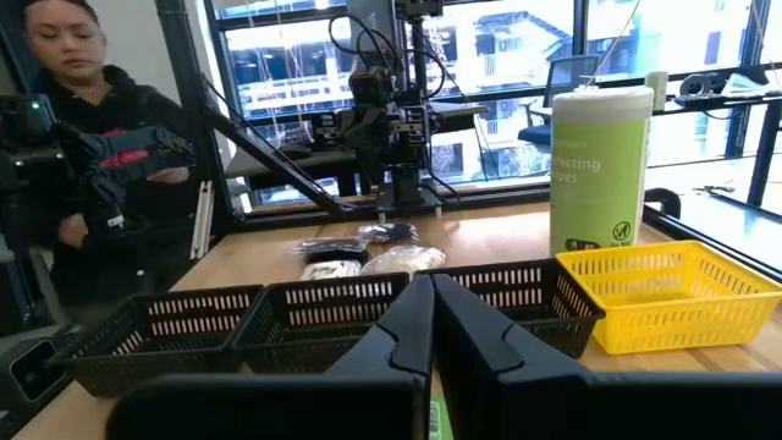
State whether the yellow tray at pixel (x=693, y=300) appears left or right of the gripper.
right
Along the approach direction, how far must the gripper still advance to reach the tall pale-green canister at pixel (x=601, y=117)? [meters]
approx. 0.338 meters
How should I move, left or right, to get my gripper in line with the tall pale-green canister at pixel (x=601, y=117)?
right
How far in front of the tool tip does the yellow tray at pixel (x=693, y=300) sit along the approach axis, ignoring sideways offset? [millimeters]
approx. 184 millimeters
